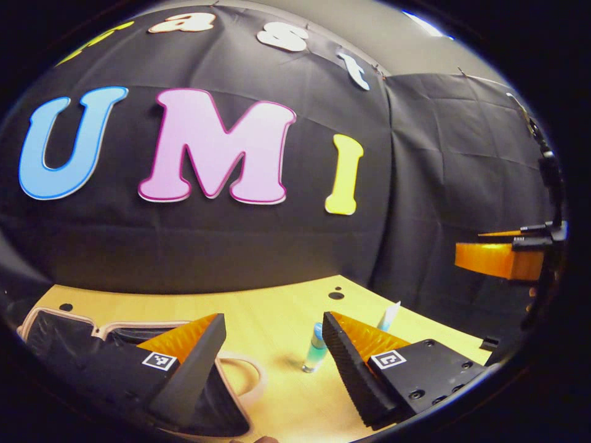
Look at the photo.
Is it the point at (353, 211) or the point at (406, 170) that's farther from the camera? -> Probably the point at (406, 170).
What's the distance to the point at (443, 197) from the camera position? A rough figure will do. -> 693 millimeters from the camera.
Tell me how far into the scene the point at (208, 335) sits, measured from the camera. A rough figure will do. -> Roughly 92 millimeters.
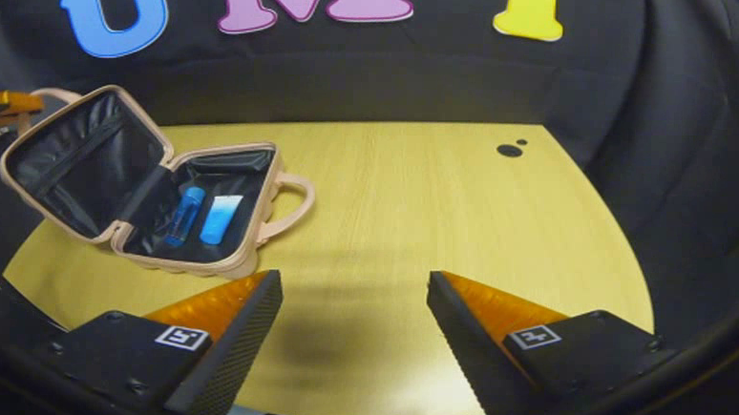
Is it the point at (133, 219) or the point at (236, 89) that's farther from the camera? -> Probably the point at (236, 89).
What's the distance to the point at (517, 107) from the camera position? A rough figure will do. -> 593 millimeters from the camera.
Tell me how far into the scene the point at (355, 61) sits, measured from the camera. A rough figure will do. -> Roughly 511 millimeters.
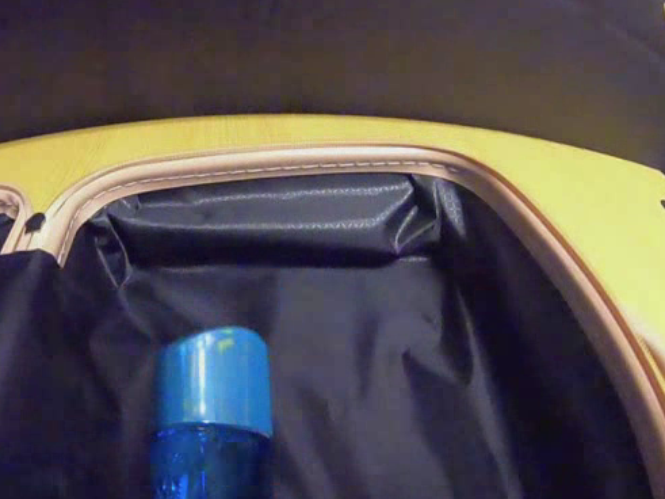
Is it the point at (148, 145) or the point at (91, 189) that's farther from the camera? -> Probably the point at (148, 145).
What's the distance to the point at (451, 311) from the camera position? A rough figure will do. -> 227 millimeters from the camera.
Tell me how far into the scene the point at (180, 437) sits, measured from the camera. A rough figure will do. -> Roughly 112 millimeters.
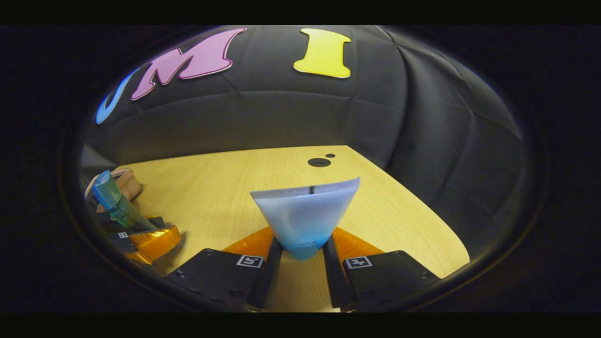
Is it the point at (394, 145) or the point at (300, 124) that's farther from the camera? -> Probably the point at (394, 145).
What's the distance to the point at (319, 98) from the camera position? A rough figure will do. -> 347 millimeters from the camera.
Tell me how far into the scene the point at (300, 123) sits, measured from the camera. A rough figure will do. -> Roughly 401 millimeters.
